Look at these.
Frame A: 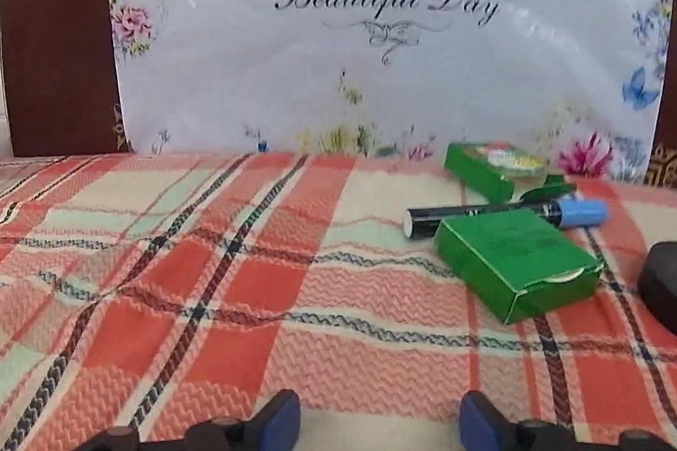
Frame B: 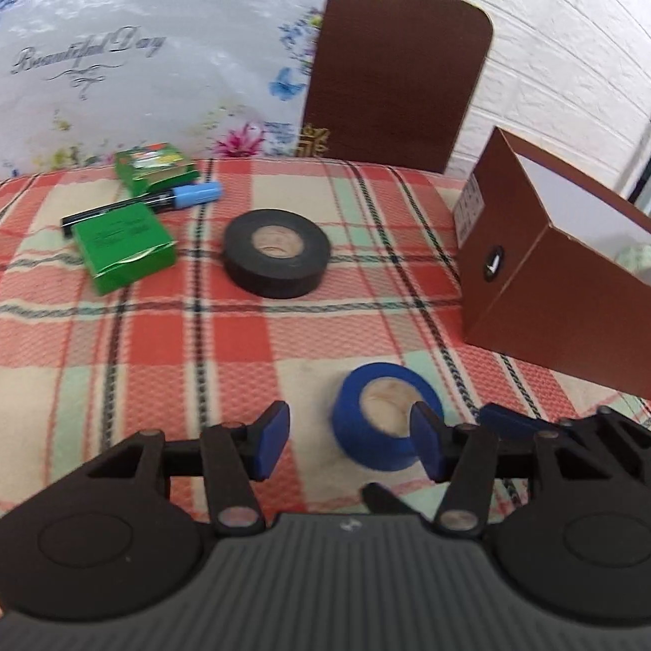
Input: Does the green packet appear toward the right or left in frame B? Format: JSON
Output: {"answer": "left"}
